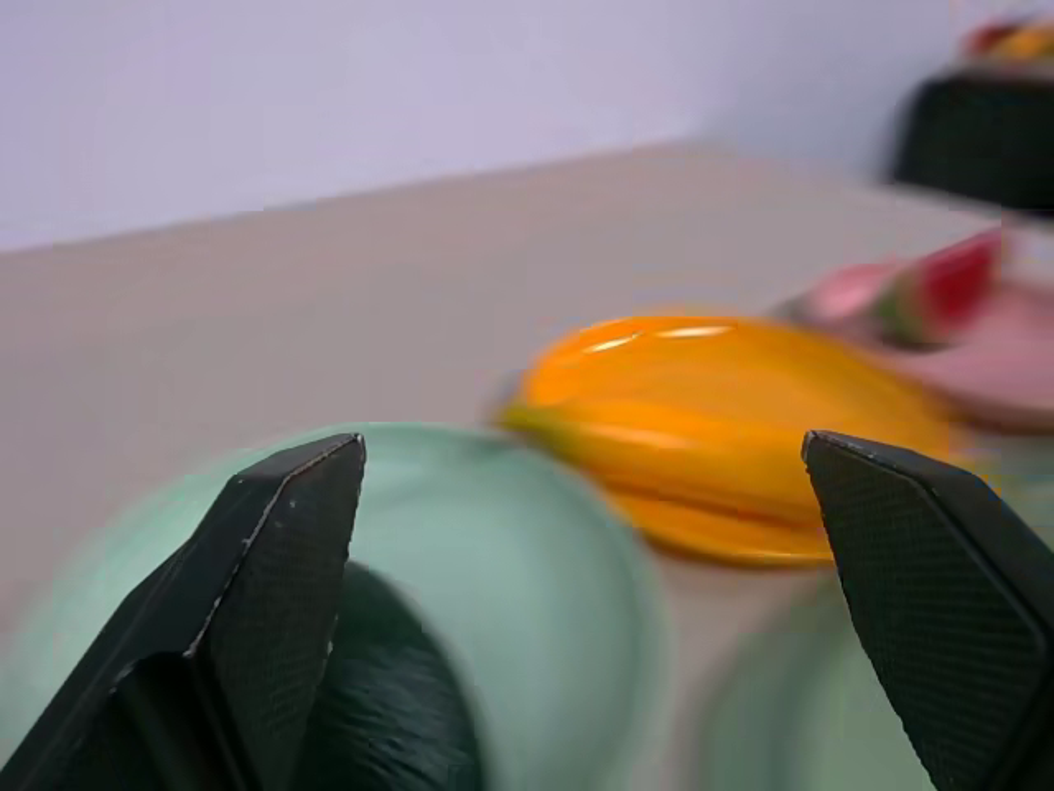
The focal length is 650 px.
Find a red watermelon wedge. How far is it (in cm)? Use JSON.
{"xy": [942, 289], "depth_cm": 36.8}
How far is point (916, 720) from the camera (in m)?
0.074
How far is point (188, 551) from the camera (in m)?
0.065
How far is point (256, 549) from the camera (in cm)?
6.5
